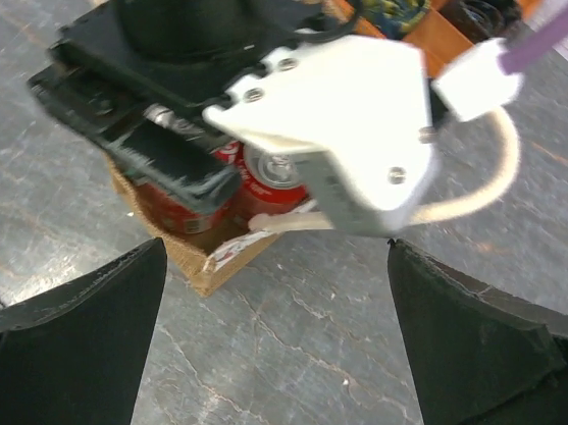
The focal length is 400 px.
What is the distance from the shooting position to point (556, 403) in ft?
0.205

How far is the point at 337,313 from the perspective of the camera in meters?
0.388

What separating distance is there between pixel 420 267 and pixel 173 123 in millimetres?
105

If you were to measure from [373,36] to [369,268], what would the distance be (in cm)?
25.5

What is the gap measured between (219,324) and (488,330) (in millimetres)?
307

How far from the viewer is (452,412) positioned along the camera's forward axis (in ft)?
0.316

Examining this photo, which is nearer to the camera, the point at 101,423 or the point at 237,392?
the point at 101,423

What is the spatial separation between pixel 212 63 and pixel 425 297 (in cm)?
10.7

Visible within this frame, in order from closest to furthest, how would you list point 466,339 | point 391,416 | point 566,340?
point 566,340
point 466,339
point 391,416

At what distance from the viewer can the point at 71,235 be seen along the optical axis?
0.352 metres

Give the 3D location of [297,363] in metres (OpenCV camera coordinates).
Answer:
(0.012, 0.138, 0.366)

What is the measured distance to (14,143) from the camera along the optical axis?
14.28 inches

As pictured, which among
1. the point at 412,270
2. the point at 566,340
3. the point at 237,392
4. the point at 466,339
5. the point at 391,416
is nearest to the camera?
the point at 566,340

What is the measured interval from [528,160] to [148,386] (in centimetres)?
50.0

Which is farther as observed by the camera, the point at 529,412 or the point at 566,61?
the point at 566,61

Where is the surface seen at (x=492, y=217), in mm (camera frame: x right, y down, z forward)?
(241, 6, 460)

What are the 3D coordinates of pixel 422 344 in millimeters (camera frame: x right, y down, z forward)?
(40, 38, 115)

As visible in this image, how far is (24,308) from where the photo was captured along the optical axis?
84 mm

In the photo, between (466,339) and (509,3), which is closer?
(466,339)

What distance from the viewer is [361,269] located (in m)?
0.406

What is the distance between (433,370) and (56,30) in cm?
46.6

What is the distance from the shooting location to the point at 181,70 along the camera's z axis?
0.471 feet

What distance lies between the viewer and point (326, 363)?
14.64 inches
